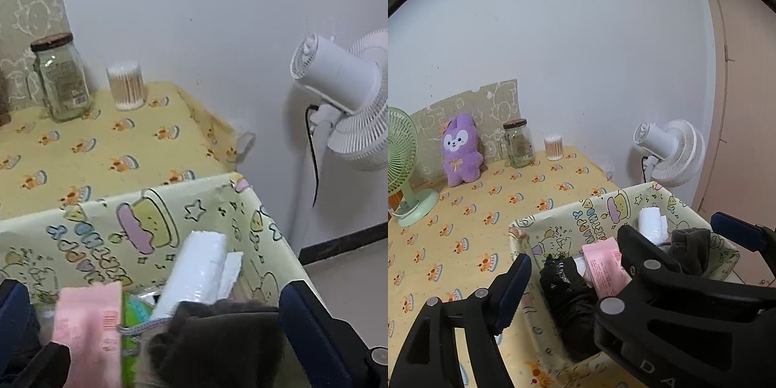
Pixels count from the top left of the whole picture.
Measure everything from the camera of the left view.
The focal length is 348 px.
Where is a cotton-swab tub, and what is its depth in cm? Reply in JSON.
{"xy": [127, 86], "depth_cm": 54.5}
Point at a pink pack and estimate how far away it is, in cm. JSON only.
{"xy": [88, 361], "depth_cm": 16.4}
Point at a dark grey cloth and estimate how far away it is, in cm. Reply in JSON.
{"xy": [218, 361], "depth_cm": 10.6}
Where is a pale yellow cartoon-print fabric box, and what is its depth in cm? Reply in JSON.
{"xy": [55, 240], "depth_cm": 20.8}
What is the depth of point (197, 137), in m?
0.456
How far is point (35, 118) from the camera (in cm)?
60.0
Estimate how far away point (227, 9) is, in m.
0.599
